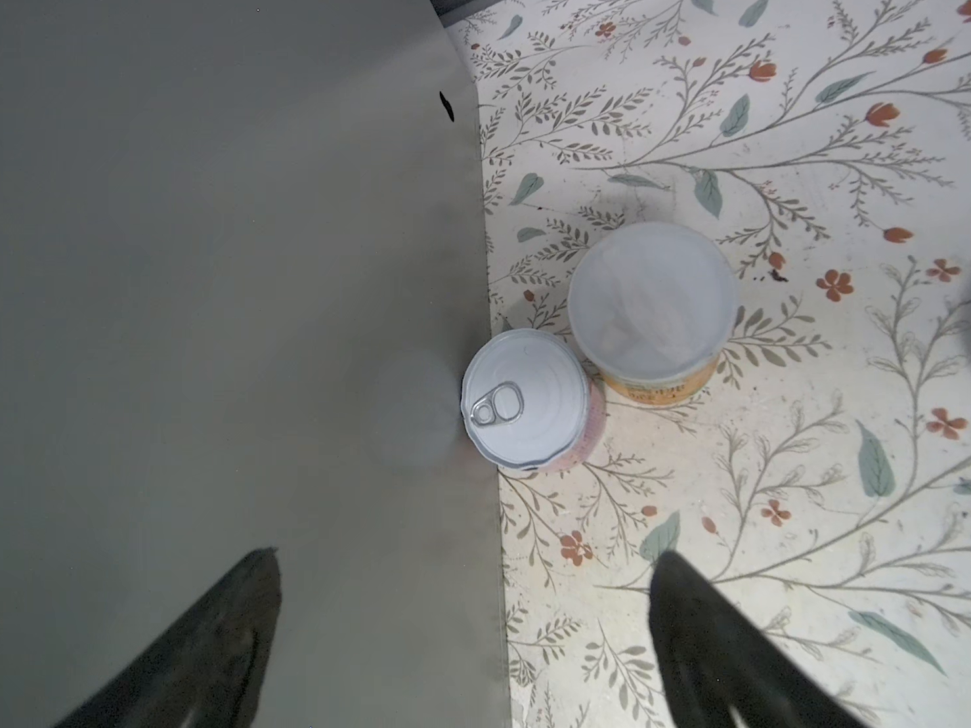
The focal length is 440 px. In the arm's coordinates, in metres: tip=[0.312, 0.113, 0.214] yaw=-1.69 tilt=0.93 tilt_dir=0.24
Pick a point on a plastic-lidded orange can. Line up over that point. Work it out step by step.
Plastic-lidded orange can: pixel (651, 301)
Spot straight below the gripper: (602, 533)
Offset right in the picture ~ 0.047 m
Offset up in the picture ~ 0.098 m
Picture right, in the arm's axes = (cos(yaw), sin(yaw)) = (cos(-1.69), sin(-1.69)) = (-0.119, -0.993)
Picture up, in the arm's axes = (-sin(yaw), cos(yaw)) = (0.993, -0.119)
Move = offset right * picture right + offset up * picture up = 0.047 * (-0.119, -0.993) + 0.098 * (0.993, -0.119) = (0.092, -0.058) m
New position = tip + move = (0.312, 0.113) + (0.092, -0.058) = (0.404, 0.055) m
Length of the move = sqrt(0.092**2 + (-0.058)**2) = 0.109 m
Lined up before the move (within 0.02 m)? 0.109 >= 0.02, so no
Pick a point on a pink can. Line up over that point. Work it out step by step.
Pink can: pixel (529, 403)
Spot straight below the gripper: (602, 533)
Offset right in the picture ~ -0.024 m
Offset up in the picture ~ 0.065 m
Picture right, in the arm's axes = (cos(yaw), sin(yaw)) = (cos(-1.69), sin(-1.69)) = (-0.119, -0.993)
Picture up, in the arm's axes = (-sin(yaw), cos(yaw)) = (0.993, -0.119)
Move = offset right * picture right + offset up * picture up = -0.024 * (-0.119, -0.993) + 0.065 * (0.993, -0.119) = (0.067, 0.016) m
New position = tip + move = (0.312, 0.113) + (0.067, 0.016) = (0.379, 0.129) m
Length of the move = sqrt(0.067**2 + 0.016**2) = 0.069 m
Lined up before the move (within 0.02 m)? 0.069 >= 0.02, so no
